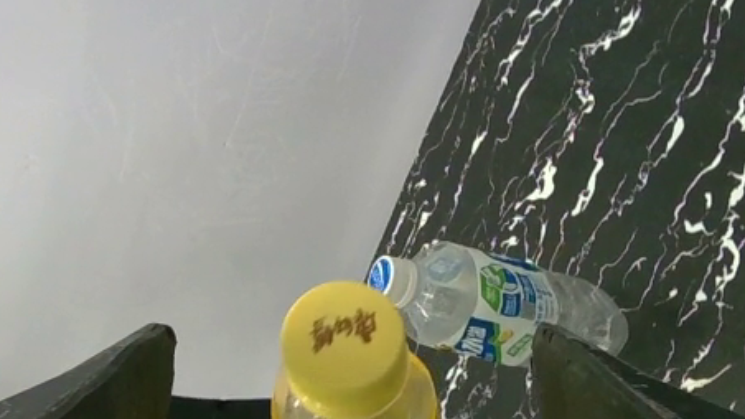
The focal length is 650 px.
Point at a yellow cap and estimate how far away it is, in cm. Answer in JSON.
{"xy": [345, 348], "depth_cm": 15.1}
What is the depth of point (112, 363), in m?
0.114
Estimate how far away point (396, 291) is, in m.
0.400
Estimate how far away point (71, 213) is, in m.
0.725
